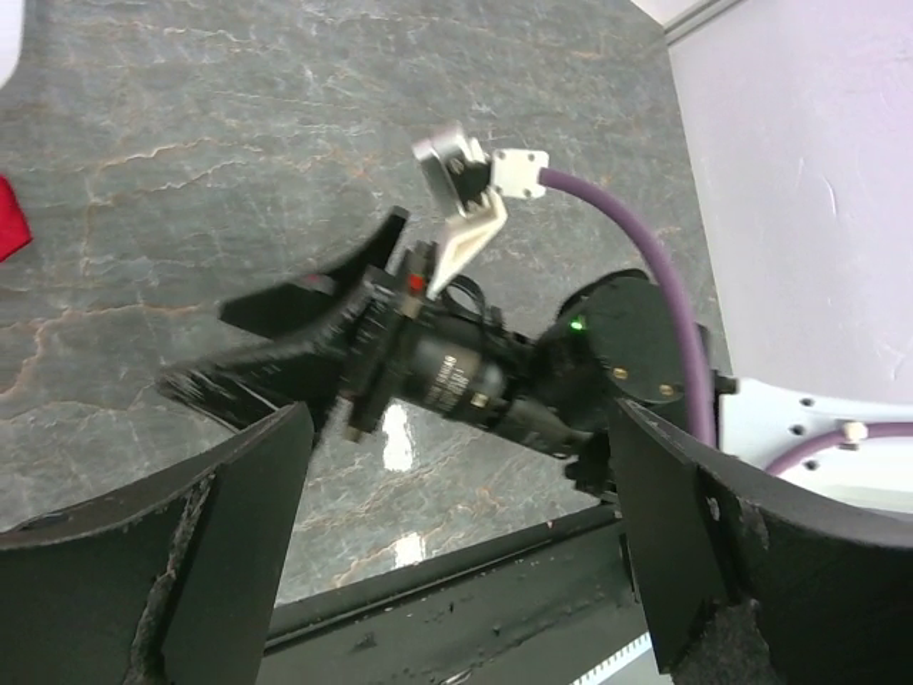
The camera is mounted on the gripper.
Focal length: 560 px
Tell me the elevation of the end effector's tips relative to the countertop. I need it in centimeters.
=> The tips are 23.2 cm up.
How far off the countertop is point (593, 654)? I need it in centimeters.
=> It's 0.0 cm up.
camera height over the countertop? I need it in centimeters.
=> The camera is at 34.5 cm.
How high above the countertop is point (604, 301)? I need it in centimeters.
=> Its height is 22.2 cm.
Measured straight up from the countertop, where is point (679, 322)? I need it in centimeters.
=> It's 23.8 cm up.
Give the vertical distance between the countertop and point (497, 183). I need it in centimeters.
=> It's 19.6 cm up.
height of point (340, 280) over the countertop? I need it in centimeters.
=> It's 7.5 cm up.
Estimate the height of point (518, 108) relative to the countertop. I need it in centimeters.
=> Its height is 0.0 cm.
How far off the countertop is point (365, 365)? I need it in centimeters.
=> Its height is 15.4 cm.
